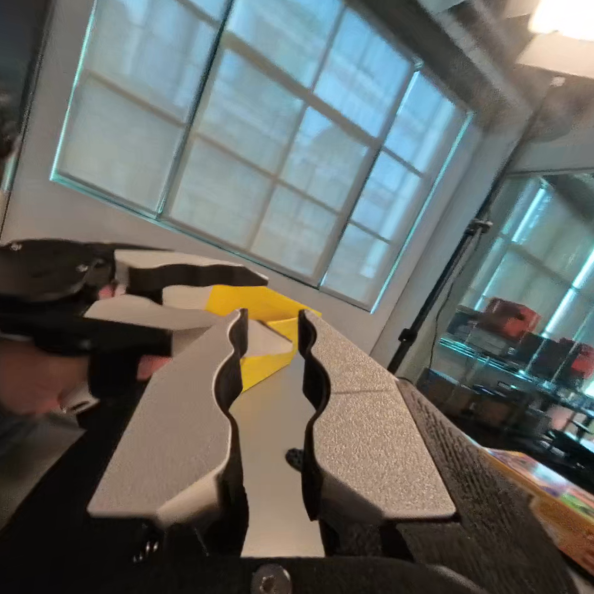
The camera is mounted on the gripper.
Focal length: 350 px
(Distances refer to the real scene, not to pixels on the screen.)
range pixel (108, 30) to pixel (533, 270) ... 4.9 metres.
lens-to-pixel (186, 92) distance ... 2.6 metres.
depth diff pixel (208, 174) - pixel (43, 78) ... 0.6 metres.
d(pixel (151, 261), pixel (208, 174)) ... 2.8 metres.
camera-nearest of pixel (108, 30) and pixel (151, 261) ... Pixel (151, 261).
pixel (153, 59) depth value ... 2.5 metres.
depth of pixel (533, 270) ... 4.7 metres.
